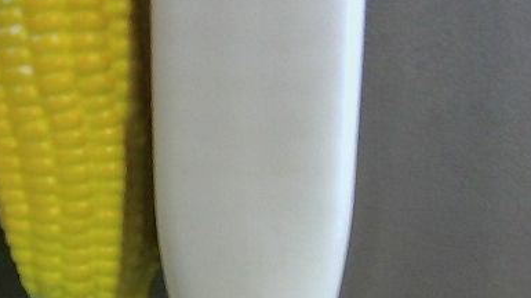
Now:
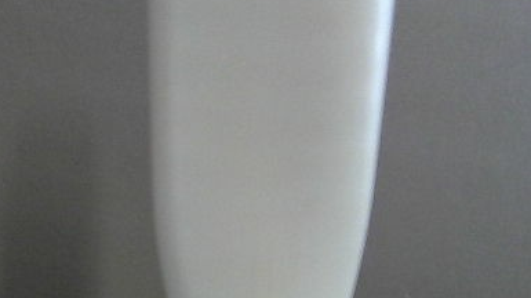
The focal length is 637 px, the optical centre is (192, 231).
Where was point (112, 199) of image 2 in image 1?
out of view
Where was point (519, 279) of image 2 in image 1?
out of view
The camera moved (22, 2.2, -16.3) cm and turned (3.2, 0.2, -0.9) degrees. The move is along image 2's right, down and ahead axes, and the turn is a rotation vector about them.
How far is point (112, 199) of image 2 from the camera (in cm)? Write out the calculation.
Same point in image 1: out of view, so can't triangulate
Depth ≈ 36.3 cm
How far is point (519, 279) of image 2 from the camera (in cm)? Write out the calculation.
Same point in image 1: out of view, so can't triangulate
Depth ≈ 39.0 cm
